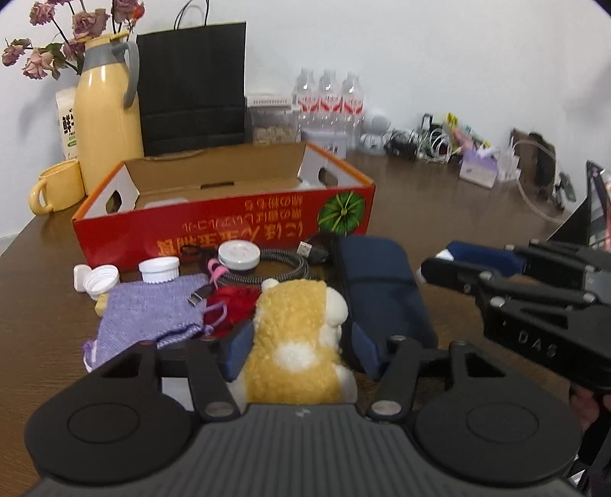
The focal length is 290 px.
3D dist point (x=203, y=343) to point (x=243, y=332) = 3 cm.
point (x=322, y=111)–point (x=381, y=228) distance = 44 cm.
distance from camera to point (x=459, y=453) = 4 cm.
sensor-to-point (x=243, y=332) distance = 12 cm.
viewer distance to point (x=381, y=228) = 37 cm.
more distant of point (x=359, y=267) / point (x=203, y=343) = Point (x=359, y=267).
point (x=296, y=367) z distance from camera = 13 cm.
